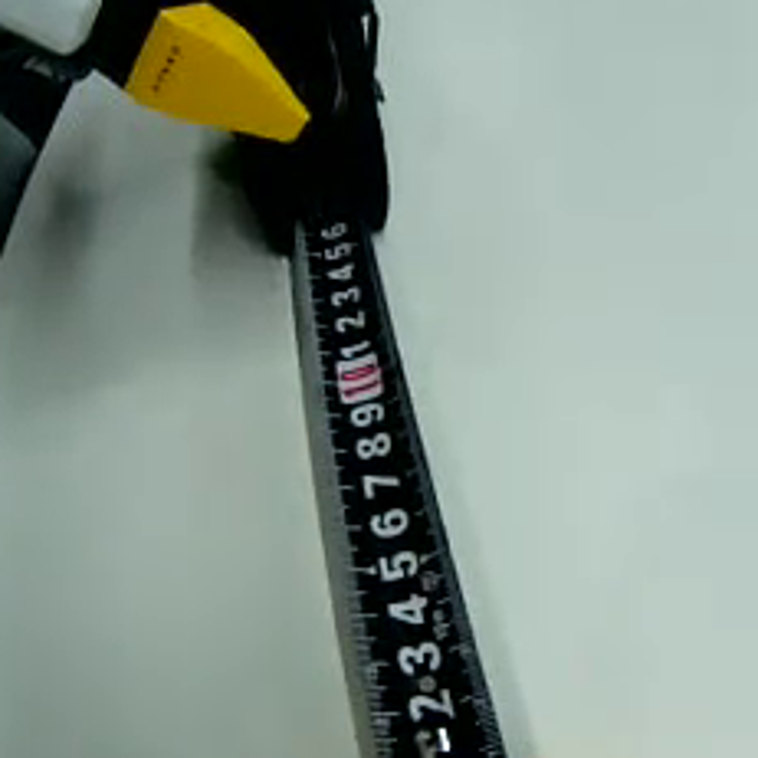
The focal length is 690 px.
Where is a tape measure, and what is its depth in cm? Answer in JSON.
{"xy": [418, 674], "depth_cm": 12.5}
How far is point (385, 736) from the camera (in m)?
0.118
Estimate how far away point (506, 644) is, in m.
0.143
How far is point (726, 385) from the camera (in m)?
0.174
